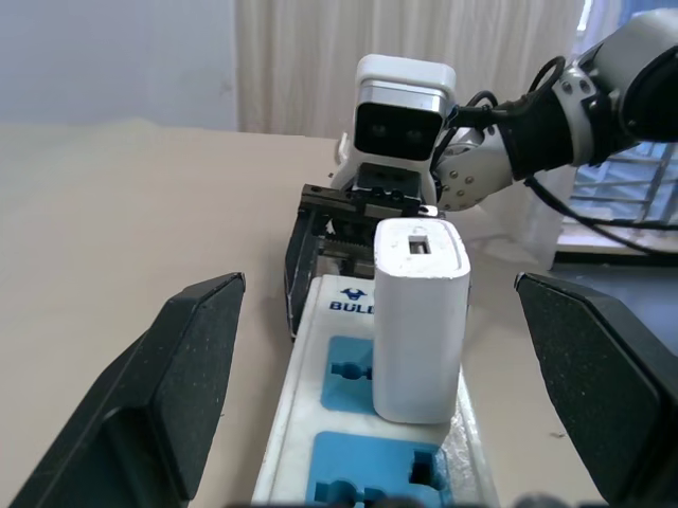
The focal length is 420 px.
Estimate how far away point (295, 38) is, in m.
1.154
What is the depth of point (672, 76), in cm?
23.1
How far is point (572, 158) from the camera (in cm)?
28.6
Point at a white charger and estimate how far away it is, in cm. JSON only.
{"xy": [420, 316], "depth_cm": 11.1}
